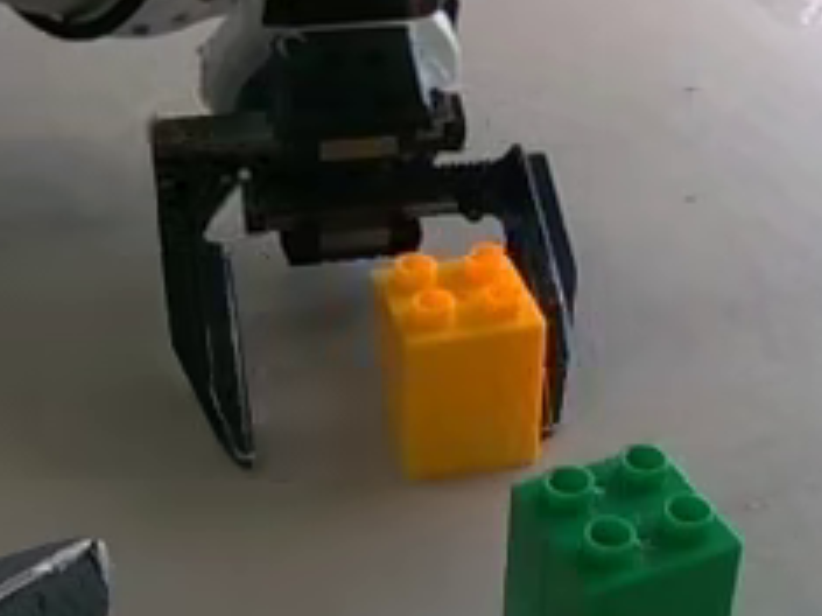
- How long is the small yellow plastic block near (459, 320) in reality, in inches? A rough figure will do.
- about 2in
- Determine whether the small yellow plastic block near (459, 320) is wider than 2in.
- no
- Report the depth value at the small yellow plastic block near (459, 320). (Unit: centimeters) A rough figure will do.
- about 29cm
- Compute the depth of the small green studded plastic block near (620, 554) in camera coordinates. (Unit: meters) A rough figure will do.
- about 0.23m
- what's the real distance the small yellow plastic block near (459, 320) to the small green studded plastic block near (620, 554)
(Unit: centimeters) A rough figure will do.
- about 8cm
